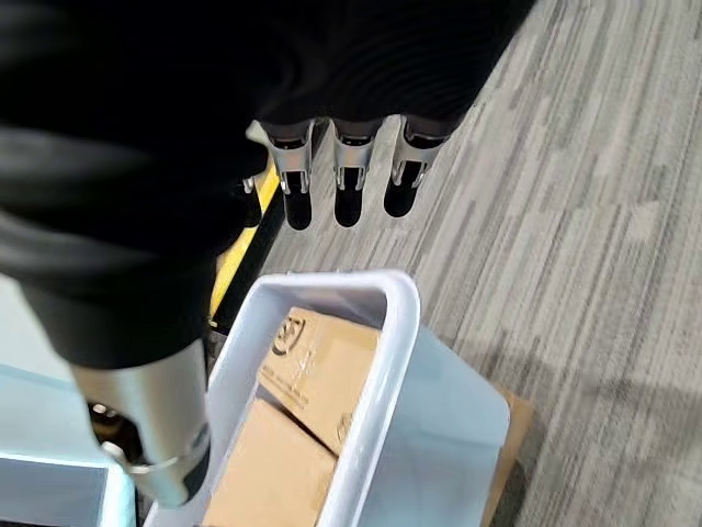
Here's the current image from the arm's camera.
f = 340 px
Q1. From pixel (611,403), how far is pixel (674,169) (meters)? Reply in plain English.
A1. Going straight from pixel (611,403) to pixel (674,169) covers 0.35 m.

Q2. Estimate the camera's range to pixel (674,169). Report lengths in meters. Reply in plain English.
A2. The depth at pixel (674,169) is 0.49 m.

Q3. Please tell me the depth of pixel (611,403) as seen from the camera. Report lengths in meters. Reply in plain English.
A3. The distance between the lens and pixel (611,403) is 0.43 m.

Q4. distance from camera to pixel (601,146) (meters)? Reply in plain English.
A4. Pixel (601,146) has a depth from the camera of 0.58 m.

